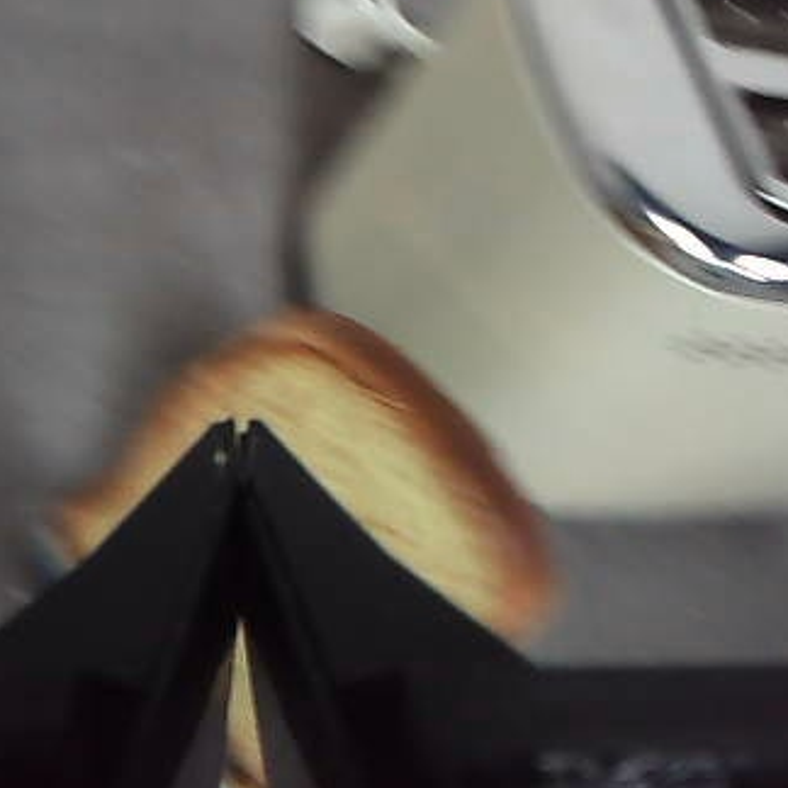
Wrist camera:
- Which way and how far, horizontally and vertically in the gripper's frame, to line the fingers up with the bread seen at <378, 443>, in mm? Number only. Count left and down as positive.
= -34, 69
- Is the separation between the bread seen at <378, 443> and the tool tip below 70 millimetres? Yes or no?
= No.
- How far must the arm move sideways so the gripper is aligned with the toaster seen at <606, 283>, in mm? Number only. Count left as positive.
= -97
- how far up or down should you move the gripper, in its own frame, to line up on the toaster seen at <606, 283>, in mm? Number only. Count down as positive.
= 41
